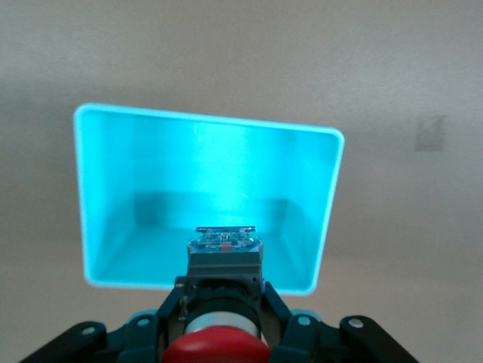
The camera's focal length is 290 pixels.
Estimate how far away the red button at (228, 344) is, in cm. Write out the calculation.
Actual size ≈ 3.0 cm
Edge pixels: (173, 344), (264, 344)
Size in pixels = 264 − 173 = 91 px
Distance from the camera = focal length × actual size ÷ size in pixels = 290 × 3.0 ÷ 91 = 9.6 cm
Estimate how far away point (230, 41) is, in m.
0.206
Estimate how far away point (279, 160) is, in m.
0.234
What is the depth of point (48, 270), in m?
0.249
